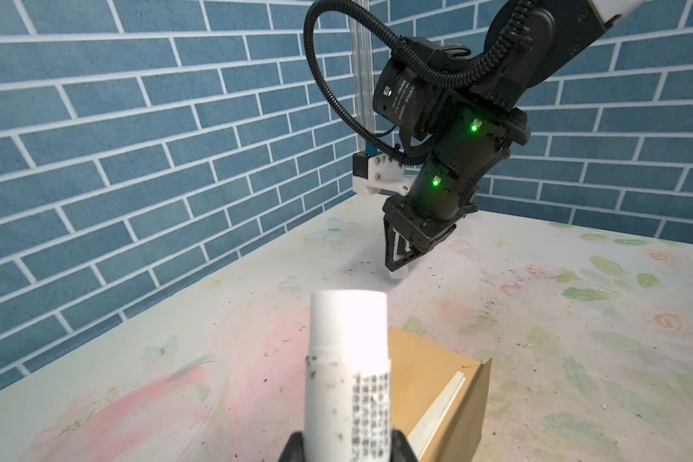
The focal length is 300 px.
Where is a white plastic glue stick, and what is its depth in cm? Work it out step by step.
Pixel: (348, 400)
Opposite edges: (305, 401), (390, 403)
Span in pixels = √((390 − 305)² + (403 − 401)²) = 85 px
Physical span ≈ 2.2 cm
Distance from the camera = focal length × physical span / span in pixels = 300 × 2.2 / 85 = 7.8 cm
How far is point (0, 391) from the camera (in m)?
0.400
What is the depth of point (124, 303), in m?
0.485
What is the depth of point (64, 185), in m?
0.396
